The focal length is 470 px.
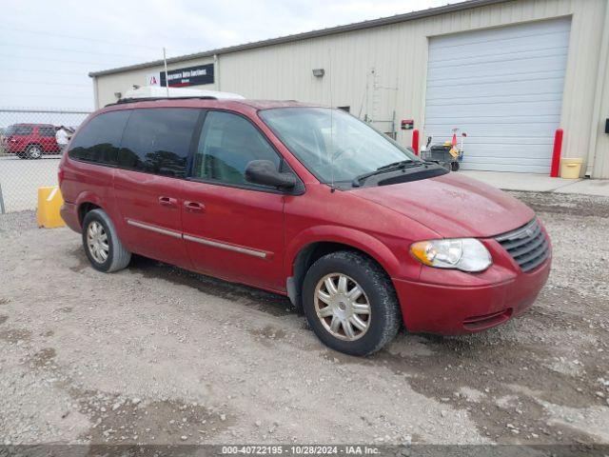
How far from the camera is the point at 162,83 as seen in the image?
77.1 feet

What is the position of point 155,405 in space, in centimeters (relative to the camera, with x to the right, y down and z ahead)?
(-87, 103, 275)

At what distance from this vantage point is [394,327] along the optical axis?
3.03m

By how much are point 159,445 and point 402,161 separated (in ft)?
9.09

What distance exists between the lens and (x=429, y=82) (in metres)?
14.6

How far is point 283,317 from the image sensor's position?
12.8 feet

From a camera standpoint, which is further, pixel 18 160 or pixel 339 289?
pixel 18 160

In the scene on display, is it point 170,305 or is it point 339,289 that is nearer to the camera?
point 339,289

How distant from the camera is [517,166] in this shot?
44.0ft

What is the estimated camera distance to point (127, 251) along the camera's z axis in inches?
200

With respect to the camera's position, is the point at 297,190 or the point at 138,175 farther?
the point at 138,175

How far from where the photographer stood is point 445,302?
2770mm

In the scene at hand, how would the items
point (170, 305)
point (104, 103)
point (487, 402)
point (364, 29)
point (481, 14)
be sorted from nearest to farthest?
1. point (487, 402)
2. point (170, 305)
3. point (481, 14)
4. point (364, 29)
5. point (104, 103)

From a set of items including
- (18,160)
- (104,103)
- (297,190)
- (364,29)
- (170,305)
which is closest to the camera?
(297,190)

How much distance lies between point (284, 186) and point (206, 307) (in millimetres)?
1484

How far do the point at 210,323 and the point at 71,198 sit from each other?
2.59 meters

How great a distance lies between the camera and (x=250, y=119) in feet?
12.3

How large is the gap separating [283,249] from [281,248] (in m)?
0.02

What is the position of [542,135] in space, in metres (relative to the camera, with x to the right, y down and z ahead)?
(6.42, -2.50, 12.77)

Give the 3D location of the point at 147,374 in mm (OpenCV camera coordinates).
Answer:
(-1017, 949, 3078)

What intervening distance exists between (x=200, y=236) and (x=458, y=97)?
12.2 m

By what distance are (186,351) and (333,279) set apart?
3.85ft

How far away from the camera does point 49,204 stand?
7.39 meters
